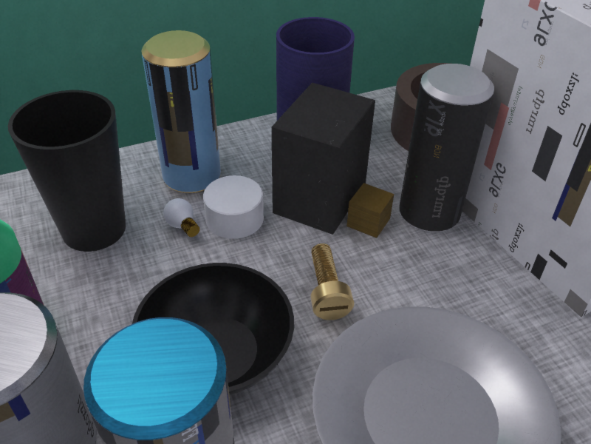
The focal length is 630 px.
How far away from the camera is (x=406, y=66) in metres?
1.138

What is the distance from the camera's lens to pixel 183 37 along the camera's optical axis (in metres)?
0.502

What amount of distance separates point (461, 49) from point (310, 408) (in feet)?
3.002

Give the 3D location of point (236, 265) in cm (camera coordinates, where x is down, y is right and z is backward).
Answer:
(3.1, -4.3, -46.0)

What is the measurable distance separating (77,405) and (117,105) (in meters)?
0.681

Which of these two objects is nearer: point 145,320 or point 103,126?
point 145,320

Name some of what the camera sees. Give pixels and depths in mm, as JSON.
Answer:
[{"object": "bolt", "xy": [329, 290], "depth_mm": 451}, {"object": "bowl", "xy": [229, 315], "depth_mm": 464}, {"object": "bulb", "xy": [181, 216], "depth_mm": 520}, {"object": "cube", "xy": [369, 210], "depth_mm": 516}]

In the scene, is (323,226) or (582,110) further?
(323,226)

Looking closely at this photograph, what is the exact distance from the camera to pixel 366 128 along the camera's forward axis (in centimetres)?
51.9

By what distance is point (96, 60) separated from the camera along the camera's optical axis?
902 mm

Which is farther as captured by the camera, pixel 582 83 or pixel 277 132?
pixel 277 132

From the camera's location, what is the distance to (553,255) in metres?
0.477

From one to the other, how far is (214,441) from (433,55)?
97.9 centimetres

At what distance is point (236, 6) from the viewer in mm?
933

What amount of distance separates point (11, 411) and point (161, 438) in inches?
3.31

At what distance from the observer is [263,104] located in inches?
42.05

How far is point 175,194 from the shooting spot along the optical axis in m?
0.568

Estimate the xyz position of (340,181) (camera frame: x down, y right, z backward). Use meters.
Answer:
(-0.032, 0.036, -0.503)
